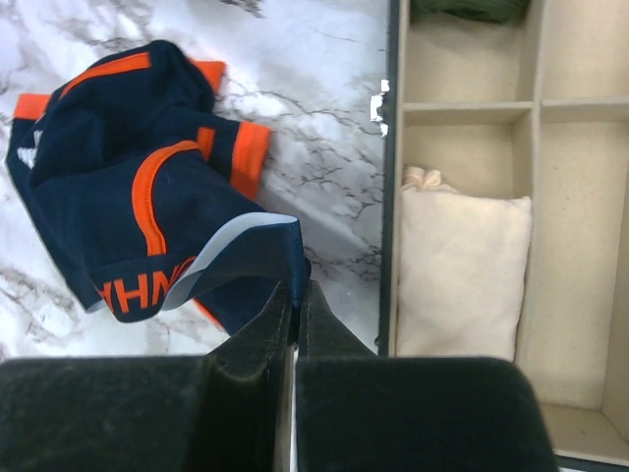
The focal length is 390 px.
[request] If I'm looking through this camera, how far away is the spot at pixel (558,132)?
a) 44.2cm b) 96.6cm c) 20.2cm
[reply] c
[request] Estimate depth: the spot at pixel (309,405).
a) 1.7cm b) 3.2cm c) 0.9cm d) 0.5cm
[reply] b
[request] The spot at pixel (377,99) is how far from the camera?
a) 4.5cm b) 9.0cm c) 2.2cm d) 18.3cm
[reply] d
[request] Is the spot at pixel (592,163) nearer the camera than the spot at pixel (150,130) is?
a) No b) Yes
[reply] b
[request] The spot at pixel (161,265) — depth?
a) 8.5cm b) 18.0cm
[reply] b
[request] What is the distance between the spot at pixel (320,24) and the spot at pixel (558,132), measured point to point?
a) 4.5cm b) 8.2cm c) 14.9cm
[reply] c
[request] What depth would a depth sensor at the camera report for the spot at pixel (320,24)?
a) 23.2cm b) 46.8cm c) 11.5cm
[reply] a
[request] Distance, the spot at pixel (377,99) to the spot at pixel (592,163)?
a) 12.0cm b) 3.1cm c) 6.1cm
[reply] a
